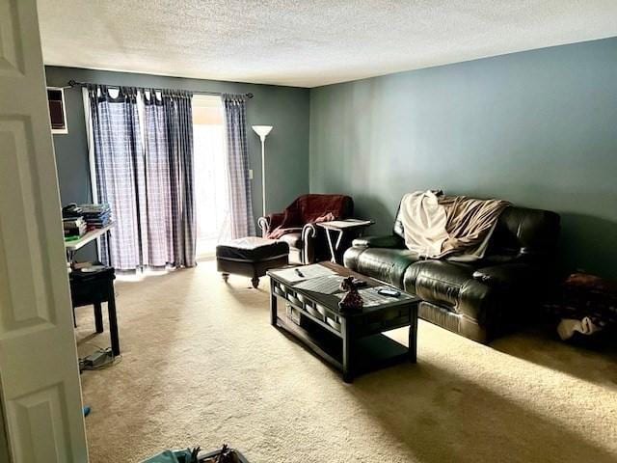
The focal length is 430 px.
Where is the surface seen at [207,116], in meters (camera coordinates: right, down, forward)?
(-1.38, -1.58, 5.97)

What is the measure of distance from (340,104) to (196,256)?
283 centimetres

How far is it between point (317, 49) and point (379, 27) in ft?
2.73

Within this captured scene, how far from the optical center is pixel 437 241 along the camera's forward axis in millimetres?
4176

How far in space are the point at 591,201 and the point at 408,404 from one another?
95.5 inches

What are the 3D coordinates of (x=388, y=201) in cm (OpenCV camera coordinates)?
(102, -38, 549)

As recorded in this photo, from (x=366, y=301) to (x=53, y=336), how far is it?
1.93 metres

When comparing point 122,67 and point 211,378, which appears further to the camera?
point 122,67

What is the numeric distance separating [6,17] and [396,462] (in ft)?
7.54

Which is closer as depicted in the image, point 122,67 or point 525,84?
point 525,84

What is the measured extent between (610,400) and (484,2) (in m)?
2.45

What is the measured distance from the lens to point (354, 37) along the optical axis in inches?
130

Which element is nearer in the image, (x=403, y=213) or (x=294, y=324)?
(x=294, y=324)

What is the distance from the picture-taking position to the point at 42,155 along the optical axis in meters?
1.38

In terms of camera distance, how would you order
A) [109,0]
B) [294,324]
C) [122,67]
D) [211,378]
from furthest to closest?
1. [122,67]
2. [294,324]
3. [211,378]
4. [109,0]

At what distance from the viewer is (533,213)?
146 inches

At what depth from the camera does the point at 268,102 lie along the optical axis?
605 centimetres

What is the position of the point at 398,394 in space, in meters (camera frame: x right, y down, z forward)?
(0.55, 0.99, 2.64)

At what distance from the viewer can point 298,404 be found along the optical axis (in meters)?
2.56

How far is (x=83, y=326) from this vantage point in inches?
147

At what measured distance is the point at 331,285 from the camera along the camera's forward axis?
3.26m

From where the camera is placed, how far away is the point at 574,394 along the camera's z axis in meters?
2.66

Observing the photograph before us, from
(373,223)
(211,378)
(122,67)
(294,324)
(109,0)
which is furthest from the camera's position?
(373,223)
